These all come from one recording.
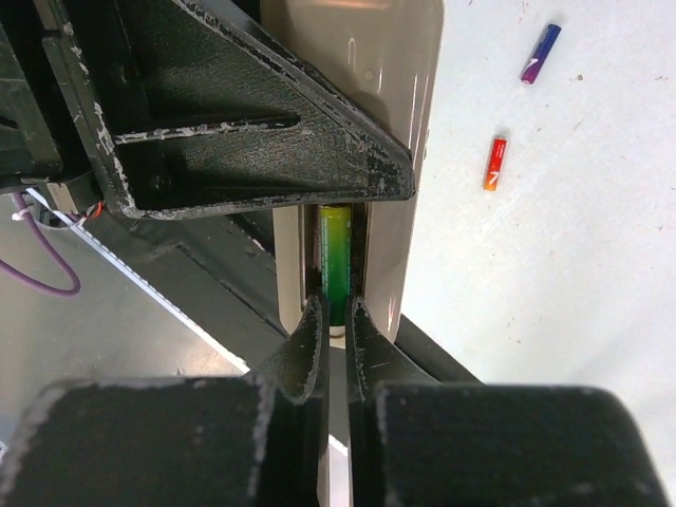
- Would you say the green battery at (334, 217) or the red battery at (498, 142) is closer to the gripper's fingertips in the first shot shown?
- The green battery
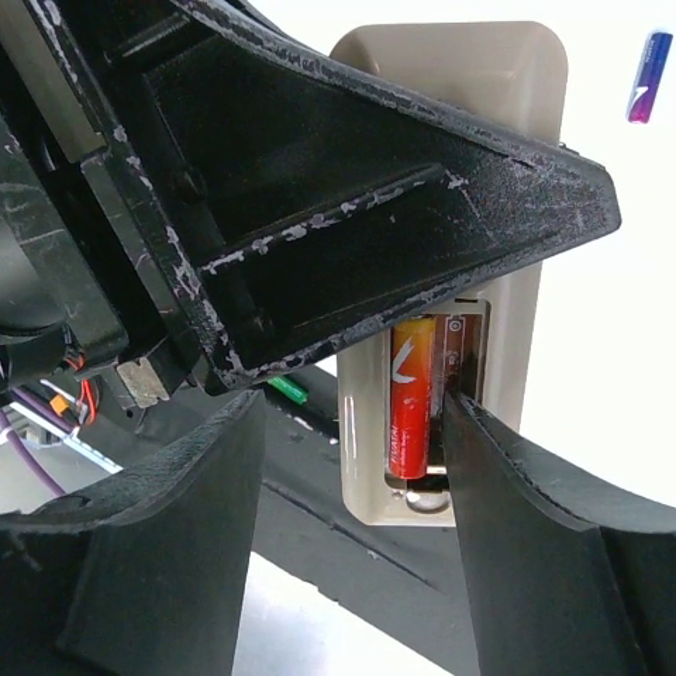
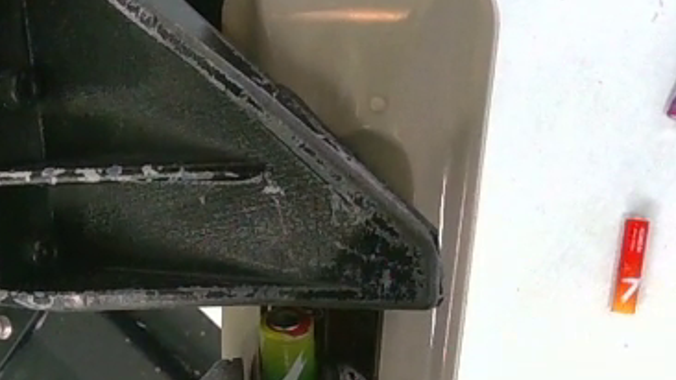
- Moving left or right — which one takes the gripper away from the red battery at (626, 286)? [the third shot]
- Left
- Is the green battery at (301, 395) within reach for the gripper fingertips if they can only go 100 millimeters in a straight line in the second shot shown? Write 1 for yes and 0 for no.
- 0
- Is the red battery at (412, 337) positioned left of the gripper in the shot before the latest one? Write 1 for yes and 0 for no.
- 0
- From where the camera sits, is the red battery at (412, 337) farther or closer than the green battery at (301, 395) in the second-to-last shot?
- Closer
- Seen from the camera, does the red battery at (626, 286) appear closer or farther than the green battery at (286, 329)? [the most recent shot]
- Farther
